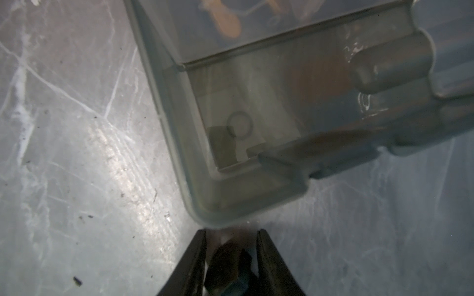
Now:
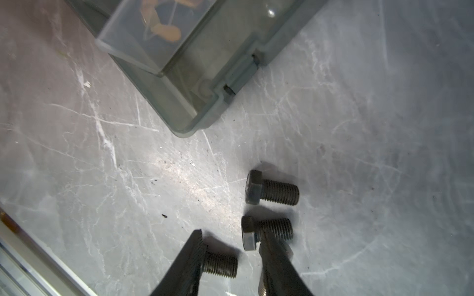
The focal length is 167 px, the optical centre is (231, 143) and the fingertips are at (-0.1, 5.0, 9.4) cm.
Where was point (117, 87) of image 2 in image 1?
[92, 37]
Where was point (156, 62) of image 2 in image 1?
[183, 47]
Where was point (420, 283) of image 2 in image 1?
out of view
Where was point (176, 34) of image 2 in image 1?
[235, 30]
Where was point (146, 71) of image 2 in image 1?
[168, 53]
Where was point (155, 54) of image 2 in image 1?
[187, 35]
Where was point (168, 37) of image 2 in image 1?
[222, 27]
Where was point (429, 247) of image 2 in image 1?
out of view
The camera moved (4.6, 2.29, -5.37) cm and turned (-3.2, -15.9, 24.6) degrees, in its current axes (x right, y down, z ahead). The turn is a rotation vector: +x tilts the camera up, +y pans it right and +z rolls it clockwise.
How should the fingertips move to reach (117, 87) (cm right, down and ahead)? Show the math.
In image 1: (92, 37)
Lens distortion: small, but non-square pixels can throw off triangulation
Depth by eye ≈ 16.5 cm
Right of the camera ≈ -11.4 cm
Down from the camera ≈ -5.2 cm
From the fingertips = (right, down, depth) - fingertips = (-11.4, -5.2, 16.5) - (-0.1, 5.0, 9.4) = (-11.3, -10.2, 7.1) cm
Between the fingers? no
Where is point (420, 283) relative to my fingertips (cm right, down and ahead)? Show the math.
In image 1: out of view, so can't triangulate
Depth by eye ≈ 12.9 cm
Right of the camera ≈ 14.6 cm
Down from the camera ≈ 10.2 cm
From the fingertips = (right, down, depth) - fingertips = (14.6, 10.2, 12.9) - (-0.1, 5.0, 9.4) = (14.7, 5.2, 3.5) cm
Between the fingers? no
